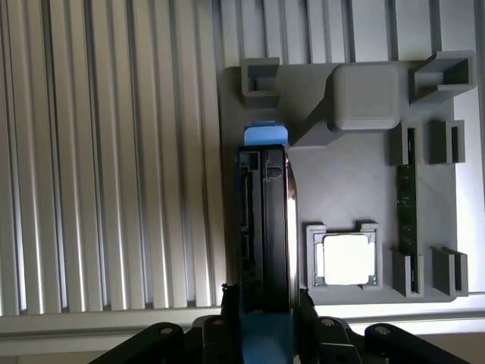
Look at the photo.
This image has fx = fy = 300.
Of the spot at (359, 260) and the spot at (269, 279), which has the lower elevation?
the spot at (359, 260)

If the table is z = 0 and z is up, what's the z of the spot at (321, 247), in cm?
~1.6 cm

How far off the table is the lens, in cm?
~27.1 cm

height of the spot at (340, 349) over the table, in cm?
~18.7 cm

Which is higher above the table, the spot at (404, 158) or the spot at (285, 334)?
the spot at (285, 334)

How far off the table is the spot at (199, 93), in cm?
~0.0 cm

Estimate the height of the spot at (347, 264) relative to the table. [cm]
~1.8 cm

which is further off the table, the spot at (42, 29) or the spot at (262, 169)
the spot at (262, 169)

